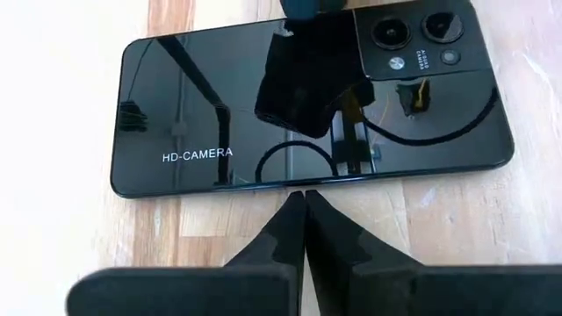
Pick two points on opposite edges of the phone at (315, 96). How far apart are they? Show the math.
True size ≈ 16.5 cm
Edge pixels: (117, 114), (495, 81)
Size in the image = √((495 − 117)² + (114 − 81)²) = 379 px
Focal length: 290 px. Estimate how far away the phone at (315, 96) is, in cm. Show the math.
Distance = focal length × true size / size in the image = 290 × 16.5 / 379 = 12.6 cm
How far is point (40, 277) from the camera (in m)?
0.127
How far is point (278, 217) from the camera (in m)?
0.081
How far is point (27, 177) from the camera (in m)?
0.140
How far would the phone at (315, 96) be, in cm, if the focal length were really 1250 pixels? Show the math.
Distance = focal length × true size / size in the image = 1250 × 16.5 / 379 = 54.4 cm
